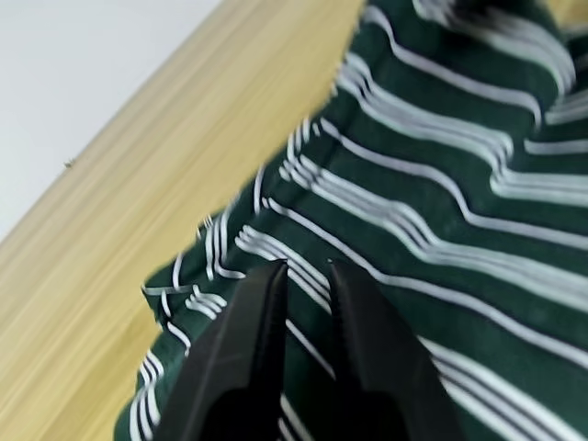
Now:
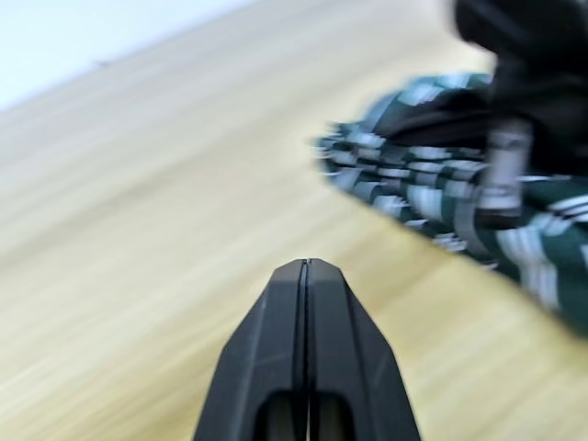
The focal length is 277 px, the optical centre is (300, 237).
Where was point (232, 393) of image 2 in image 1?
on the gripper
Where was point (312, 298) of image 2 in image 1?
on the gripper
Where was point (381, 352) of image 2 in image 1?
on the gripper
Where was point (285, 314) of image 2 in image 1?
on the gripper
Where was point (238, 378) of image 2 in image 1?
on the gripper
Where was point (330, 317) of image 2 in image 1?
on the gripper
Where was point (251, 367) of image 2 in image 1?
on the gripper
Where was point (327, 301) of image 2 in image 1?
on the gripper
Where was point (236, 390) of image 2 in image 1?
on the gripper
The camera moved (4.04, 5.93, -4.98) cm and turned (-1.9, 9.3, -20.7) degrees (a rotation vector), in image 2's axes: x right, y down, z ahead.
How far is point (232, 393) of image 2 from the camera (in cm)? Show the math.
Same point in image 1: it moves with the camera, so can't triangulate
Estimated depth ≈ 5.4 cm
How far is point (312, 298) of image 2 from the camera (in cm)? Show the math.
Same point in image 1: it moves with the camera, so can't triangulate
Estimated depth ≈ 6.9 cm
